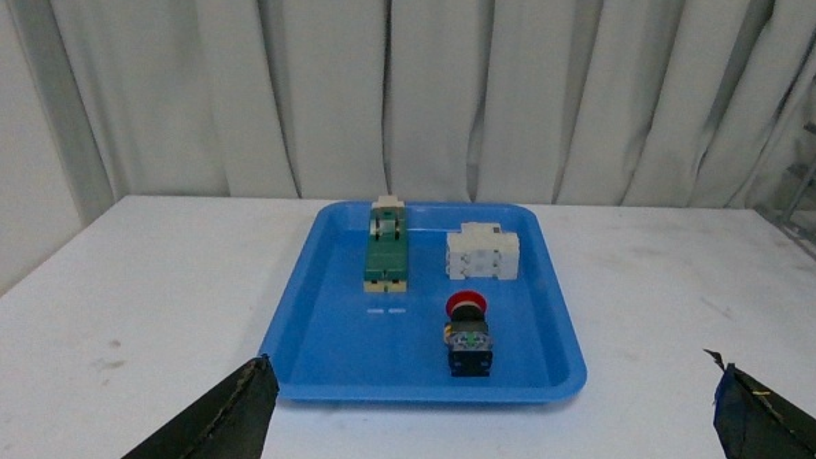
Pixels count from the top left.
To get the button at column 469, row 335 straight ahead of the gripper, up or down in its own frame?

down

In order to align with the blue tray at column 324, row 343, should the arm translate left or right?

left

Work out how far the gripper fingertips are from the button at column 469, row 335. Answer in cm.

36.4 cm

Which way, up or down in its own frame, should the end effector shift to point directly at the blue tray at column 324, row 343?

down

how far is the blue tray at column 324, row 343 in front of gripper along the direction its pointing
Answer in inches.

12.1 in

